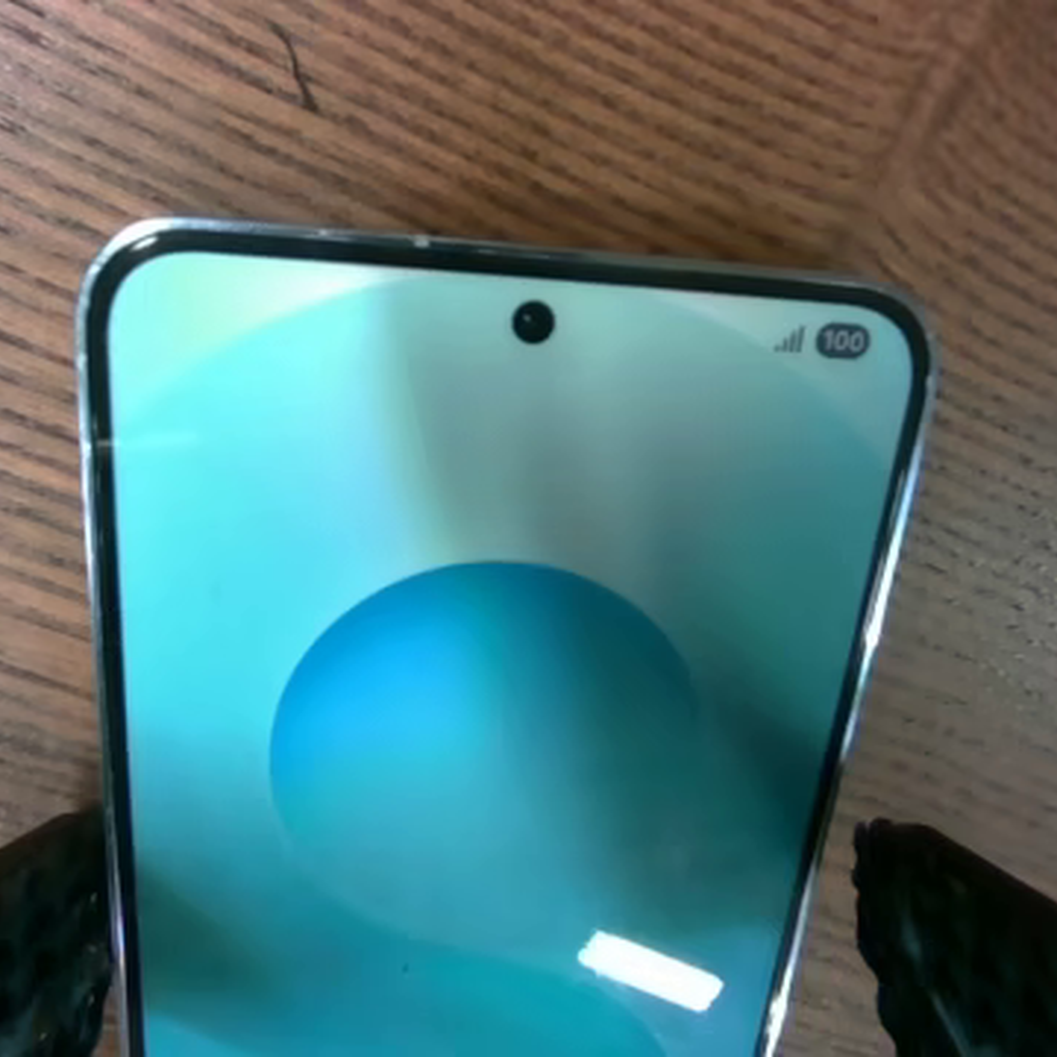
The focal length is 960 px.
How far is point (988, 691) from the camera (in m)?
0.104
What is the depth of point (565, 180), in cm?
8.0
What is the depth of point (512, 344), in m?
0.073
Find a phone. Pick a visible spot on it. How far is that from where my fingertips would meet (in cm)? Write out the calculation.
Where the fingertips would meet: at (494, 867), depth ≈ 9.5 cm
Phone: at (497, 480), depth ≈ 7.7 cm
Forward = object depth − fingertip depth = 7.7 − 9.5 = -1.8 cm
Right of the fingertips ≈ 0.0 cm
Down from the fingertips ≈ -3.8 cm
Straight-line distance = √(forward² + right² + down²) = √((-1.8)² + 0.0² + (-3.8)²) = 4.2 cm
